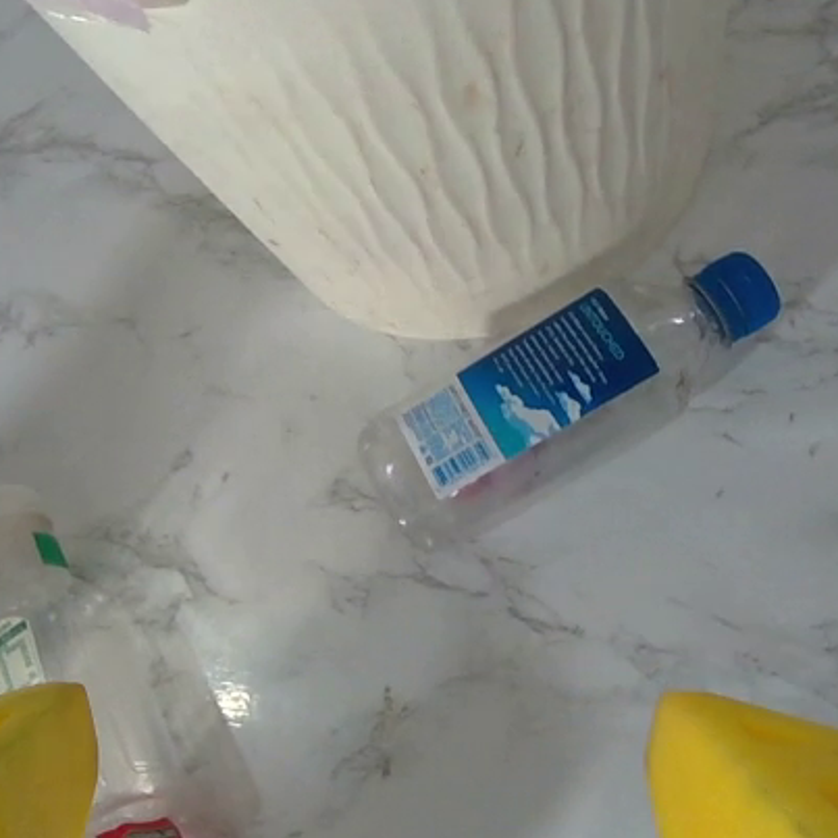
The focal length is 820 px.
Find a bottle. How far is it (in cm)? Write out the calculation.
Pixel: (597, 377)
Edge pixels: (383, 500), (767, 276)
Size in the image = √((767 - 383)² + (500 - 276)²) = 445 px
True size ≈ 16.2 cm
Depth = focal length · true size / size in the image = 820 · 16.2 / 445 = 29.9 cm
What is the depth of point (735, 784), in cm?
7.3
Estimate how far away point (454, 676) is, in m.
0.318
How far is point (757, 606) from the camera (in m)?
0.291
